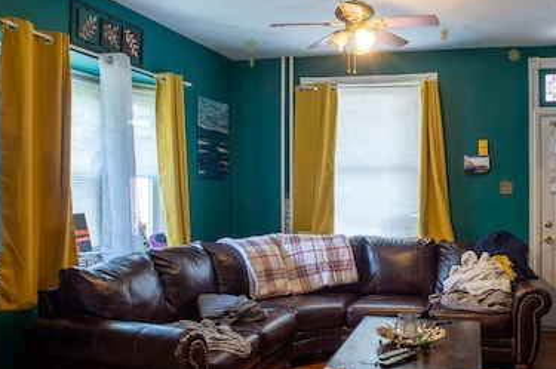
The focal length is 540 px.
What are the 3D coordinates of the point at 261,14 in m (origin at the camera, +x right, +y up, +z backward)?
(-0.11, 1.27, -4.14)

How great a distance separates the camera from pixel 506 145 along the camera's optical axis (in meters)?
4.84

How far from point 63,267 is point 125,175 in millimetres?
743

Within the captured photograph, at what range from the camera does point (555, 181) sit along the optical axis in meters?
4.68

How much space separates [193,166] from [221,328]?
6.79 feet

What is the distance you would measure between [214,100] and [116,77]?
1.61m

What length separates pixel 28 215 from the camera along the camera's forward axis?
10.2 feet

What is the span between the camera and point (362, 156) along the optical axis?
17.1 feet

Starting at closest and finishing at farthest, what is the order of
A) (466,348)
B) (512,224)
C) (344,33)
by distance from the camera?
(466,348) < (344,33) < (512,224)

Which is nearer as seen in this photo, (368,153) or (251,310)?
(251,310)

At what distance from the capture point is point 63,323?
294cm

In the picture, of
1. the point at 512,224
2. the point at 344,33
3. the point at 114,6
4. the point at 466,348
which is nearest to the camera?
the point at 466,348

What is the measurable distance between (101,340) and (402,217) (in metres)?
3.10

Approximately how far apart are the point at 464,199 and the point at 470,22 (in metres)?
1.62

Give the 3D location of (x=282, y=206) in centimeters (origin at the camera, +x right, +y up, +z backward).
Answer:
(6, -23, -549)

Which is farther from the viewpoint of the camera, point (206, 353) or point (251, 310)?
point (251, 310)

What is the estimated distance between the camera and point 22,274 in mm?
3085

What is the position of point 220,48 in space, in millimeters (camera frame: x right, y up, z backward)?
(-524, 1276, -5237)

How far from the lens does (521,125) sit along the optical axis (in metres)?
4.81

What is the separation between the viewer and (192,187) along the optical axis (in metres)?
4.93

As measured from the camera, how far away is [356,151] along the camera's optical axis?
17.1 ft

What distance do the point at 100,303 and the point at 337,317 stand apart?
68.0 inches

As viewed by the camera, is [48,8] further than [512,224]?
No
